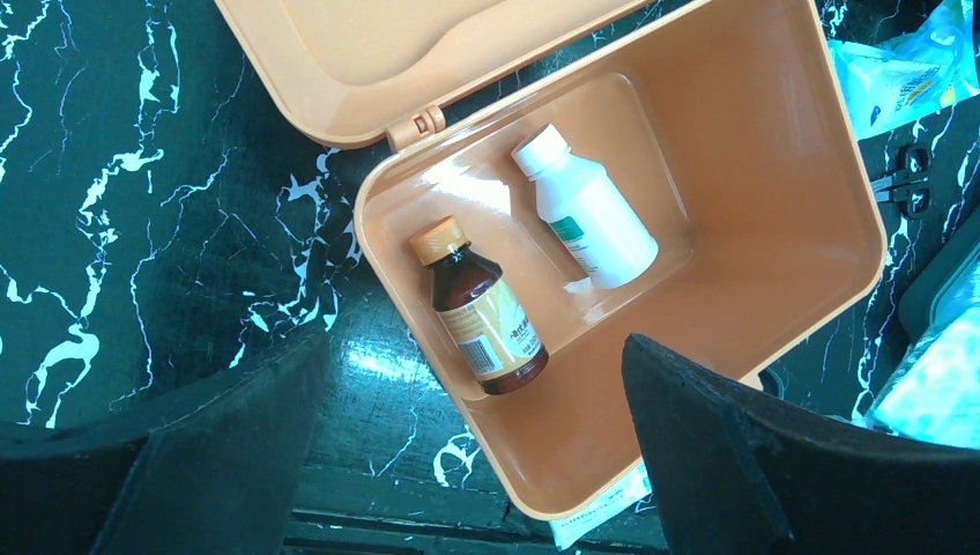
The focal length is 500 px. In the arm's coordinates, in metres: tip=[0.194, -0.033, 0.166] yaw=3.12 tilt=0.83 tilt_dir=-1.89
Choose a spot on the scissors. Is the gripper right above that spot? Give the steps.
Scissors: at (903, 190)
Spot straight below the gripper: (398, 289)
Error right in the image ≈ 0.414 m
Error up in the image ≈ 0.070 m
Image right, in the arm's axes = (cos(yaw), sin(yaw)) = (cos(3.12), sin(3.12)) = (-1.000, 0.022)
Image up, in the arm's axes = (-sin(yaw), cos(yaw)) = (-0.022, -1.000)
Move = error right · image right + error up · image up = 0.414 · (-1.000, 0.022) + 0.070 · (-0.022, -1.000) = (-0.416, -0.061) m
Target = tip + move = (0.194, -0.033) + (-0.416, -0.061) = (-0.222, -0.094) m
Distance to move = √((-0.416)² + (-0.061)²) = 0.420 m
Lined up (within 0.02 m)? 0.420 ≥ 0.02, so no
